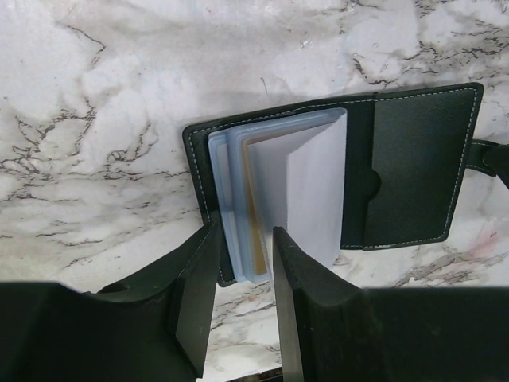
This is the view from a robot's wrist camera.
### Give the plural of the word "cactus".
The plural of "cactus" is "cacti" or "cactuses".

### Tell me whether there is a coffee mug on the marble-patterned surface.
No, there is no coffee mug in view.

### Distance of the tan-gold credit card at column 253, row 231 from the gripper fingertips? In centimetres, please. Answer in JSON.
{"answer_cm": 2.1}

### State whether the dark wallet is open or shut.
Open

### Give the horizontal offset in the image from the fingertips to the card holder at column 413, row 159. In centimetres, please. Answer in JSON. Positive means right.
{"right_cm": 9.6}

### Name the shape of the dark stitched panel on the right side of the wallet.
Roughly rectangular

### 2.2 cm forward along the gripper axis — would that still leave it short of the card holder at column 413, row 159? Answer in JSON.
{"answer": true}

